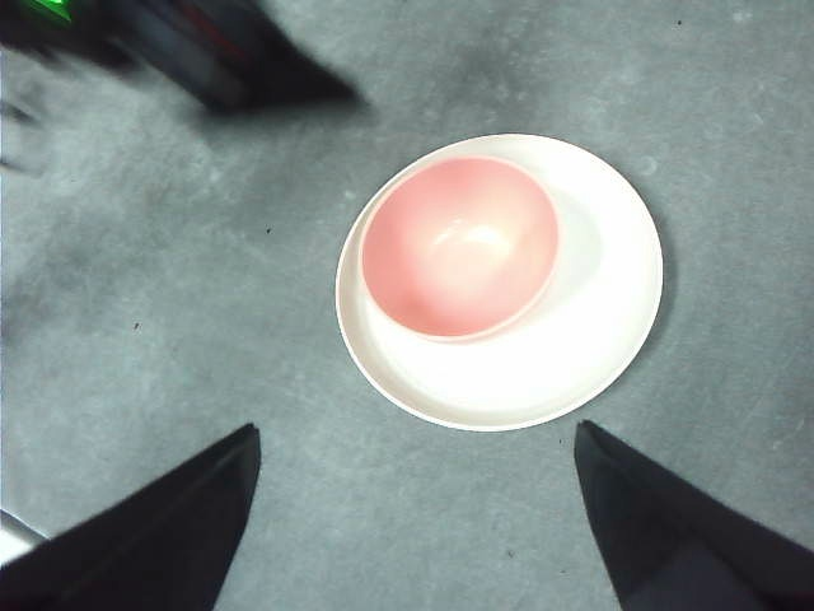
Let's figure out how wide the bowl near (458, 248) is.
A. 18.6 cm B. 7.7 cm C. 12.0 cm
C

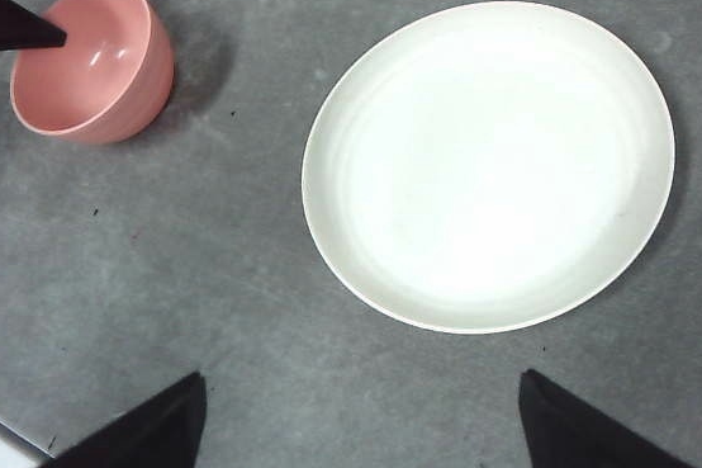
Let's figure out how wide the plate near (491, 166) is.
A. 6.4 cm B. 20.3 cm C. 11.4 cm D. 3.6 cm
B

